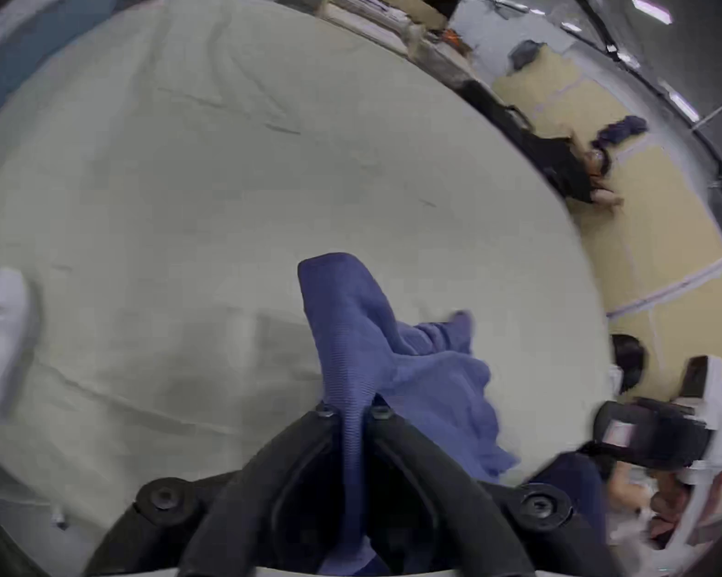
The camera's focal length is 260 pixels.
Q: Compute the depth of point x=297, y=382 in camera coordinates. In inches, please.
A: 8.1 in
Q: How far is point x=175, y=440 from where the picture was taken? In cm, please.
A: 14.2 cm
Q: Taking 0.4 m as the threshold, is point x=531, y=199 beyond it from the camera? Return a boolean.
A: True
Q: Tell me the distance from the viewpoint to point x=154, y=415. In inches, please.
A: 5.5 in
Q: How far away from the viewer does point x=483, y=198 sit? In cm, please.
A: 50.0 cm
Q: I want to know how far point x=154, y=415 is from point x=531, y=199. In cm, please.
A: 102.6 cm
